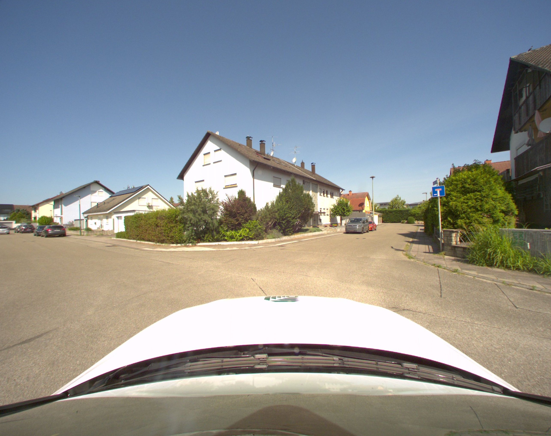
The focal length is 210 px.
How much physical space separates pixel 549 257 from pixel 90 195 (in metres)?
68.0

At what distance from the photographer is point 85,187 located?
4933cm

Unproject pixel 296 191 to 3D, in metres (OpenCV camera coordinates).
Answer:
(1.85, -2.28, 18.44)

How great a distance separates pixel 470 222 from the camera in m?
10.0

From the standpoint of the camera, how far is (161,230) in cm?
1337

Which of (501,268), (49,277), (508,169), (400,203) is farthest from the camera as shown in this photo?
(400,203)

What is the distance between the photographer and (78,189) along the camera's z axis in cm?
4763

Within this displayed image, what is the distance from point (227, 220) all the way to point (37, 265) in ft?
29.2

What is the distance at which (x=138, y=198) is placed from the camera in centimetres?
3413

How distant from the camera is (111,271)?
6.94 m

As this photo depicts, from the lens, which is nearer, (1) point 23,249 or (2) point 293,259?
(2) point 293,259

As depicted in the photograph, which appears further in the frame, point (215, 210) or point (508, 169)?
point (508, 169)

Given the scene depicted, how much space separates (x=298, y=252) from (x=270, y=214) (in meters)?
6.28

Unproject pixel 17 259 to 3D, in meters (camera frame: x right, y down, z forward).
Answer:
(-12.51, 1.96, 10.28)

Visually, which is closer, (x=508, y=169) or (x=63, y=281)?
(x=63, y=281)

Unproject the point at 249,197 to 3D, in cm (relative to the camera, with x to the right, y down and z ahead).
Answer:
(-198, -156, 1604)

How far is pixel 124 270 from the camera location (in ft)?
22.8

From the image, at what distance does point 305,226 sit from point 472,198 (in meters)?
13.1

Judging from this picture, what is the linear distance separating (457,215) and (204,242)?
1470 centimetres

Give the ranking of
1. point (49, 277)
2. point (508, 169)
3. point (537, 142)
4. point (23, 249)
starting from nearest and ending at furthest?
point (49, 277), point (537, 142), point (23, 249), point (508, 169)

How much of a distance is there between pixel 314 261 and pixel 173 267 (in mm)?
4990

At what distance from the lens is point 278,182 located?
850 inches

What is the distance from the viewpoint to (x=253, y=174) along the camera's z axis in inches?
714
